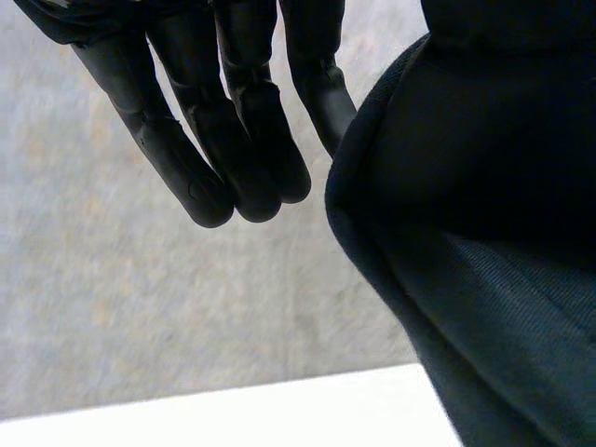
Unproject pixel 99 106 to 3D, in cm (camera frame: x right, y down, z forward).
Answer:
(-30.9, -18.6, 56.2)

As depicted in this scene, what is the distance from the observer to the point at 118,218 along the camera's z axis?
57.7cm

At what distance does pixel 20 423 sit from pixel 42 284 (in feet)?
0.682

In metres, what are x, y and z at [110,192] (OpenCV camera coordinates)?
(-0.297, -0.054, 0.572)

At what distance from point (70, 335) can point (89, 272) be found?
0.338 ft

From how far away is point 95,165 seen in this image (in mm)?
565

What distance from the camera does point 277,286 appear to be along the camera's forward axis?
65.1 centimetres

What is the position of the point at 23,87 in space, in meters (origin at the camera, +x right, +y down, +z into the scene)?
(-0.406, -0.206, 0.535)

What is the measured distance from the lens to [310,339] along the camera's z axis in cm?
67.3

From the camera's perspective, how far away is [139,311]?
23.29 inches

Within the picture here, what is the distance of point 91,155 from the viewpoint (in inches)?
22.17

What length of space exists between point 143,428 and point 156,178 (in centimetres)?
38.5

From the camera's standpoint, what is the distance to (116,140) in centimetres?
57.1

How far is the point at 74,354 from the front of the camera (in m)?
0.569

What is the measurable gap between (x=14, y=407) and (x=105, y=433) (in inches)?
6.00

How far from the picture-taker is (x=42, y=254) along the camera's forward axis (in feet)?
1.812

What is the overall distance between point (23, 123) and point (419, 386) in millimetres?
757

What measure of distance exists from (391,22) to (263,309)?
58.5 centimetres
